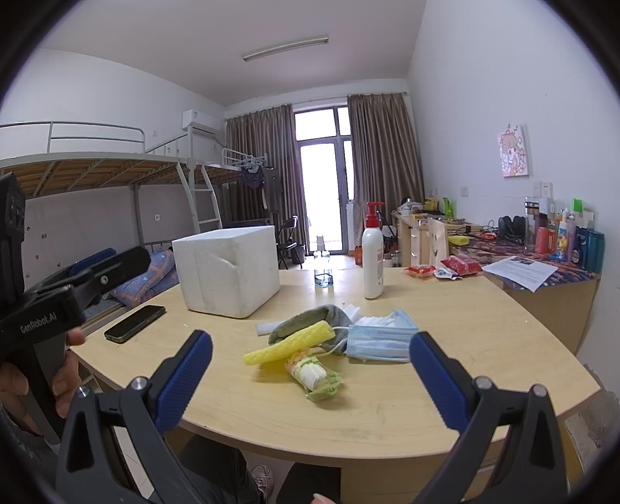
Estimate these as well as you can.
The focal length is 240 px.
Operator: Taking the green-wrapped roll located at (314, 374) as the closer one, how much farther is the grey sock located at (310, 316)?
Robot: 0.10m
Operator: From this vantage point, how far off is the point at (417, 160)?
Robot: 3.18m
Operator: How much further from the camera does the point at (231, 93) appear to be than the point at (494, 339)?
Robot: 2.95m
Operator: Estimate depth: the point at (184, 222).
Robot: 3.07m
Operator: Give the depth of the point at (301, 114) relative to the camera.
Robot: 3.61m
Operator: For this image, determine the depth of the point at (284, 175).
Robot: 3.77m
